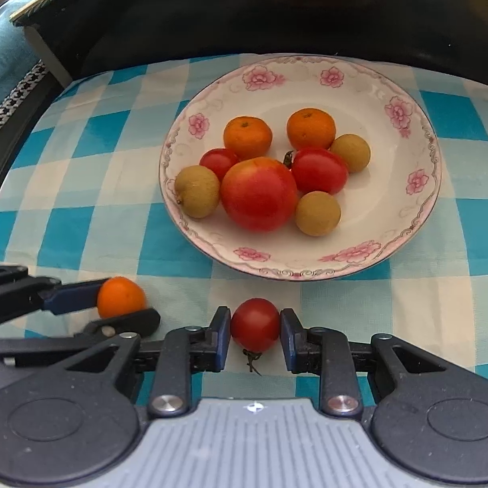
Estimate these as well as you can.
**Question:** If I'm looking through this camera, how far away is the dark raised surround located at x=292, y=20?
[1] 21 cm
[2] 99 cm
[3] 45 cm
[4] 214 cm
**Answer:** [1] 21 cm

**Question:** will need to grip the big red apple located at x=259, y=194, how wide is it
[1] 4 cm
[2] 7 cm
[3] 3 cm
[4] 2 cm
**Answer:** [1] 4 cm

**Question:** Which is closer to the camera if you compare the little red tomato located at x=255, y=324 and the plate located at x=404, y=100?
[1] the little red tomato
[2] the plate
**Answer:** [1] the little red tomato

**Question:** Based on this photo, what's the distance between the plate located at x=404, y=100 and the dark raised surround located at x=292, y=20?
[1] 50 cm
[2] 20 cm
[3] 13 cm
[4] 32 cm
**Answer:** [3] 13 cm

**Question:** How far from the camera would you say the big red apple located at x=259, y=194 is?
[1] 15 cm
[2] 8 cm
[3] 59 cm
[4] 30 cm
**Answer:** [1] 15 cm

